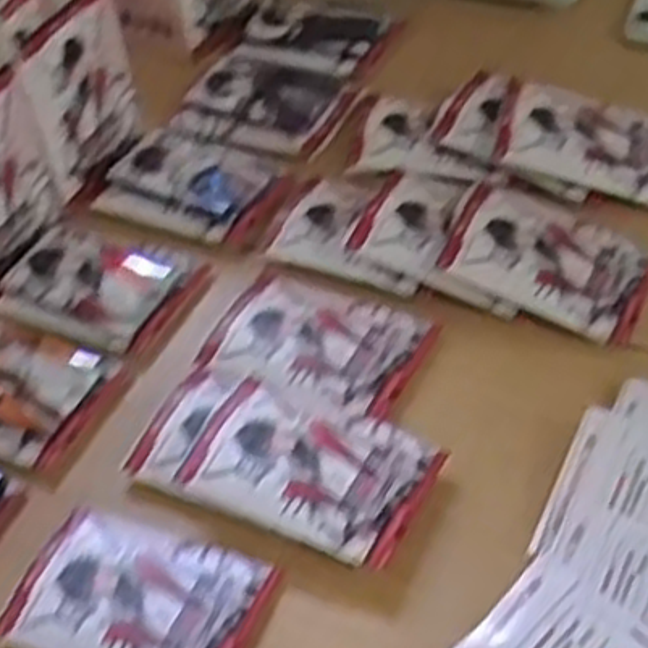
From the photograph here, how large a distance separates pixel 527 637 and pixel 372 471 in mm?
105

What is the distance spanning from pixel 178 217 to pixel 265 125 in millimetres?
90

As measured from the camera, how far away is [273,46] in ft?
2.481

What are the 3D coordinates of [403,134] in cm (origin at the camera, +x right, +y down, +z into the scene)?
(4.6, -10.9, 66.6)

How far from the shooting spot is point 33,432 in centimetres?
52.1

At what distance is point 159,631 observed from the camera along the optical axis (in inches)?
17.36

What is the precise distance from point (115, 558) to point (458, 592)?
0.149m

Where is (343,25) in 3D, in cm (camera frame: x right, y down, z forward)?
(1.2, -19.3, 74.9)

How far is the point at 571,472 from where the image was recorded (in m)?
0.477

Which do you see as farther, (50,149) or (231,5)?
(231,5)

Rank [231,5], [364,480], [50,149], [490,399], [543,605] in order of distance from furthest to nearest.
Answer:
1. [231,5]
2. [50,149]
3. [490,399]
4. [364,480]
5. [543,605]

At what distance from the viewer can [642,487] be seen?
46.6 cm

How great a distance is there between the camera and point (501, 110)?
0.658 metres

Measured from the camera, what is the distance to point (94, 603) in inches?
17.89

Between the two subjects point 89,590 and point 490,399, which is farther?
point 490,399

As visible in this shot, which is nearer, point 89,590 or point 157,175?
point 89,590

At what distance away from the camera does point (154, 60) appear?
773 mm

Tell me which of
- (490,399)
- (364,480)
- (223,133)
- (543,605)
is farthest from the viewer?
(223,133)

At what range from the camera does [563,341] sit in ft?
1.809

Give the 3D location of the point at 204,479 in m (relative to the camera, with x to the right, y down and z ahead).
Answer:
(-0.053, 0.069, 0.479)

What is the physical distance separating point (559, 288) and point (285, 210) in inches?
6.83

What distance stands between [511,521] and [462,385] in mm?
80

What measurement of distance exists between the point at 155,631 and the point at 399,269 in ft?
0.761
